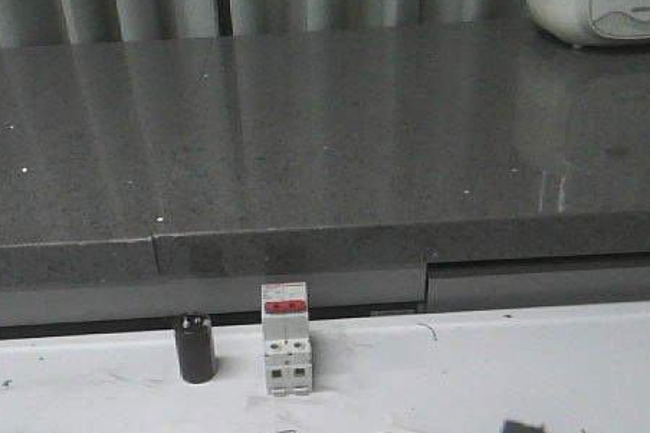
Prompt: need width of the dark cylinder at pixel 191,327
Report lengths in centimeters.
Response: Probably around 2.8 centimeters.

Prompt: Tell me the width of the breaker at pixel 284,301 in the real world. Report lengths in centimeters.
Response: Something like 3.3 centimeters.

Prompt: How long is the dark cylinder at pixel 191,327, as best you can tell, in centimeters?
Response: My estimate is 5.8 centimeters.

